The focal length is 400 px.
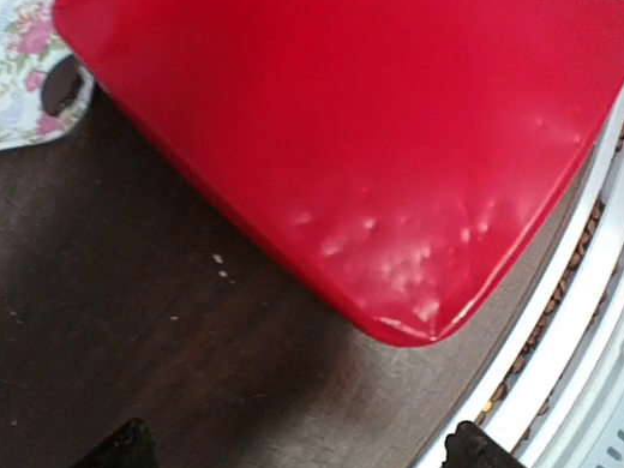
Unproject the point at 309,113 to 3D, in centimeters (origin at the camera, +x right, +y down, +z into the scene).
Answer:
(-0.1, -3.3, 10.7)

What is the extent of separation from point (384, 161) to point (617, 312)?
16.8 centimetres

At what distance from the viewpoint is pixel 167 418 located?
6.22 inches

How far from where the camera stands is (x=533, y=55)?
11.3 centimetres

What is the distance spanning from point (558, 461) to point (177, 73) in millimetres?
240

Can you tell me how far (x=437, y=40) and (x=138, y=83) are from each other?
3.62 inches

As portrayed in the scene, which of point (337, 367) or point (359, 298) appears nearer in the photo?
point (359, 298)

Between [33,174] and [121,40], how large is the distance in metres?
0.103

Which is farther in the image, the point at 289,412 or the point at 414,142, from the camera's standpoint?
the point at 289,412

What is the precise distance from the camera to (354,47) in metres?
0.110

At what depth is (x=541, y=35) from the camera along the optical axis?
11.4cm

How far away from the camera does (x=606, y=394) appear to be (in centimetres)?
16.4

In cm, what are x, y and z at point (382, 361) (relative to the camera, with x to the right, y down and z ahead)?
(3.0, 5.4, 16.5)

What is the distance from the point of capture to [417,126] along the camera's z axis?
108 mm

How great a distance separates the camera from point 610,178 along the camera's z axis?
18.0cm

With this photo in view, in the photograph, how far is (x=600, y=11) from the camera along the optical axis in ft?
0.386

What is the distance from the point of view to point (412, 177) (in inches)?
4.19

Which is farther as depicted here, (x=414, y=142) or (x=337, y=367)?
(x=337, y=367)

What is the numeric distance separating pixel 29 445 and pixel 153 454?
12.6cm

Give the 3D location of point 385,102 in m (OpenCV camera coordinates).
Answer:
(0.021, -0.037, 0.109)

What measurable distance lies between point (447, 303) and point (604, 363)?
141 mm
